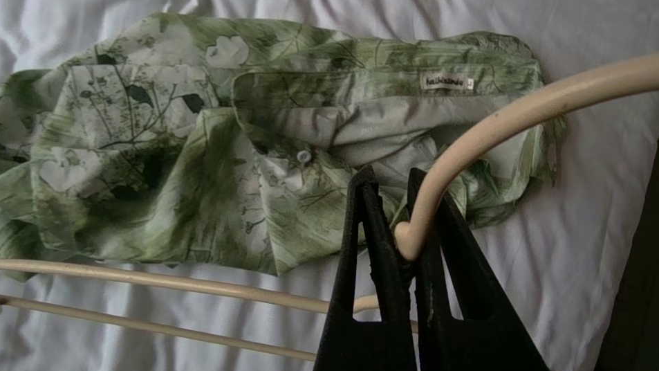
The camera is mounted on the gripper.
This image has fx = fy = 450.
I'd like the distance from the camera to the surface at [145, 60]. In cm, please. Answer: It's roughly 39.9 cm from the lens.
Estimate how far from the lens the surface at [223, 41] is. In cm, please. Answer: Maybe 41.1 cm.
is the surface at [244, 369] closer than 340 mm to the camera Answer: Nope.
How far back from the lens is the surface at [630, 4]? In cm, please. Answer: Roughly 50.3 cm from the viewpoint.
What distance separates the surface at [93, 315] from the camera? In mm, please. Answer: Its depth is about 410 mm.
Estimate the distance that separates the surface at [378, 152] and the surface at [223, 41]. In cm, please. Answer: That's roughly 17.3 cm.
